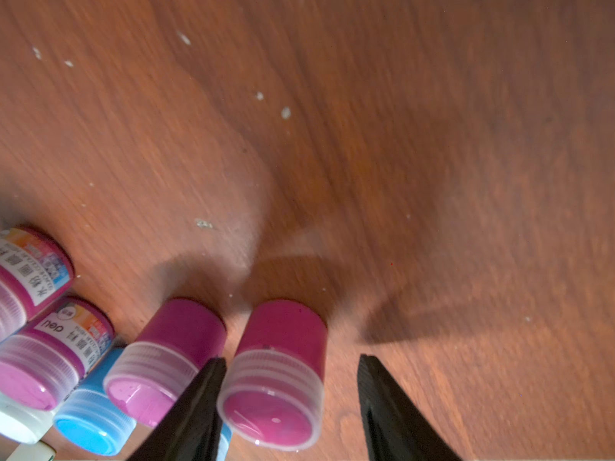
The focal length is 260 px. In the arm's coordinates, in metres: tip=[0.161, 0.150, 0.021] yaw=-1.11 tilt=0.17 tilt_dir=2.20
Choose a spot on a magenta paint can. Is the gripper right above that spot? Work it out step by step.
Magenta paint can: pixel (281, 339)
Where the gripper would land: (298, 374)
Error right in the image ≈ -0.005 m
Error up in the image ≈ 0.022 m
Image right, in the arm's axes = (cos(yaw), sin(yaw)) = (cos(-1.11), sin(-1.11)) = (0.445, -0.896)
Image up, in the arm's axes = (-sin(yaw), cos(yaw)) = (0.896, 0.445)
Move = error right · image right + error up · image up = -0.005 · (0.445, -0.896) + 0.022 · (0.896, 0.445) = (0.017, 0.014) m
Goal = tip + move = (0.161, 0.150) + (0.017, 0.014) = (0.178, 0.164) m
Distance to move = √(0.017² + 0.014²) = 0.022 m
Lined up (within 0.02 m)? 0.022 ≥ 0.02, so no
